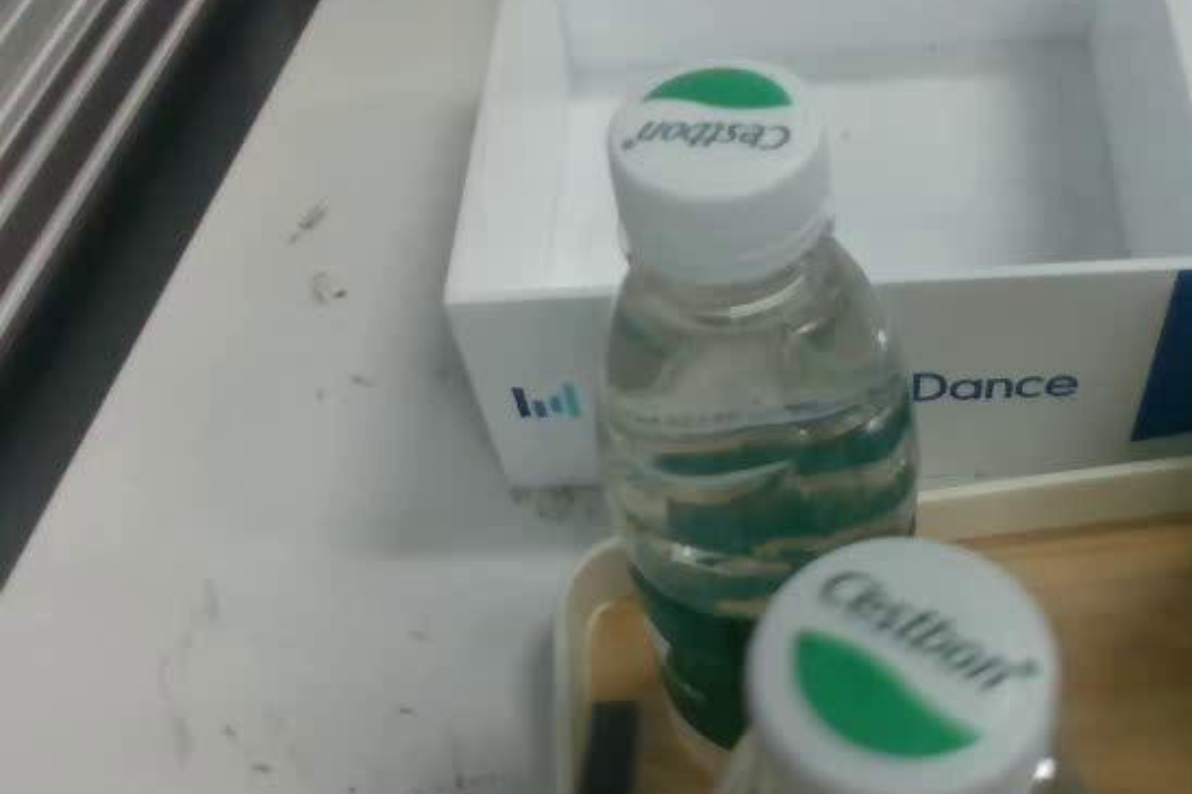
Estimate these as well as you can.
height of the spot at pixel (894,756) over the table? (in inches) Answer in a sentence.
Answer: Its height is 7 in.
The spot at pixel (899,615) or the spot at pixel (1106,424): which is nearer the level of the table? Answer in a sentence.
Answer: It's the spot at pixel (1106,424).
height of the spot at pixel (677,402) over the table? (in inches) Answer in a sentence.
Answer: It's 6 in up.
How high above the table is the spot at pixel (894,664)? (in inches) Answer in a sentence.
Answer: It's 7 in up.
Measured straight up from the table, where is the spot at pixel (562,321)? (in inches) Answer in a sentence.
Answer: Its height is 3 in.
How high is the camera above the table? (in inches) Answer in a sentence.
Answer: The camera is at 12 in.
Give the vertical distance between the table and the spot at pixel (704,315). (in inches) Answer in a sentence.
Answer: Its height is 7 in.
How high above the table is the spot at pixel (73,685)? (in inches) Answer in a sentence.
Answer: Its height is 0 in.
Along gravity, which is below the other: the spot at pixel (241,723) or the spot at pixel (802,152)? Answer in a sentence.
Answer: It's the spot at pixel (241,723).
